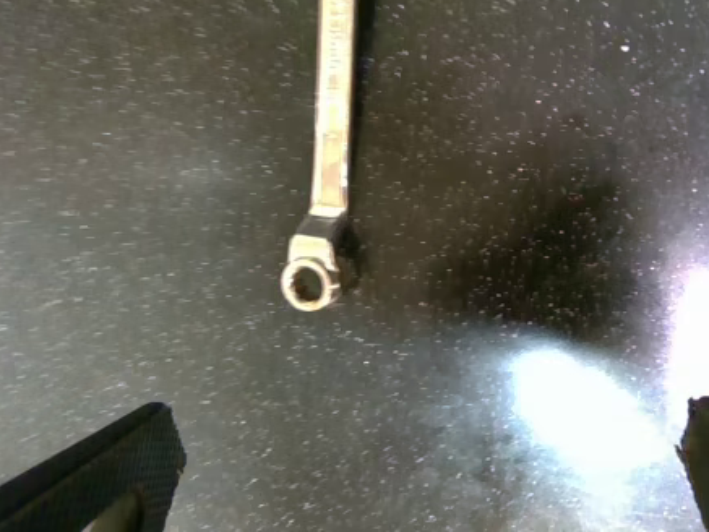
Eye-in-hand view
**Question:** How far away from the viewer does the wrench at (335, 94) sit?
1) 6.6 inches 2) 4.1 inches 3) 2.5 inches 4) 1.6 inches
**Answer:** 1) 6.6 inches

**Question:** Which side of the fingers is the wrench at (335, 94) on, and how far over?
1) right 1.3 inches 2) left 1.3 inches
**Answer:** 2) left 1.3 inches

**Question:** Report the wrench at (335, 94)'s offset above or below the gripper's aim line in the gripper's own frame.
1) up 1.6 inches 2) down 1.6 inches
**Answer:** 1) up 1.6 inches

